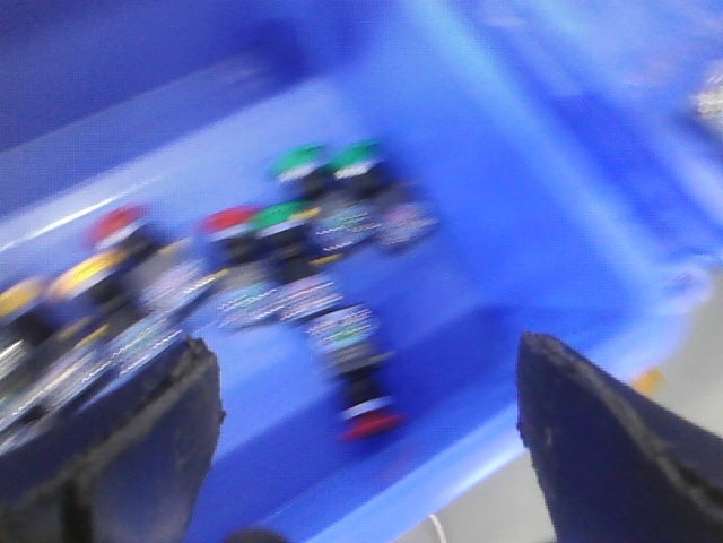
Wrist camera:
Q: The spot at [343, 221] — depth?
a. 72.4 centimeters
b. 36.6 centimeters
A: b.
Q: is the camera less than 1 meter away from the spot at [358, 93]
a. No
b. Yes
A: b.
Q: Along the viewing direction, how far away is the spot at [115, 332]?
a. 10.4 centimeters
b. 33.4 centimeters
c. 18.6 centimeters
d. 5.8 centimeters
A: b.
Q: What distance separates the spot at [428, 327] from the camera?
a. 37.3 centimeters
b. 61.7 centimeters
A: a.
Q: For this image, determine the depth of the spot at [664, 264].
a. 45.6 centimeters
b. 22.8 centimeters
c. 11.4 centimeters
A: b.
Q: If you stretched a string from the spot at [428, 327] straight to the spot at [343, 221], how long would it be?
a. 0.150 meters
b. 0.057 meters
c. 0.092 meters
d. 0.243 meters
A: c.
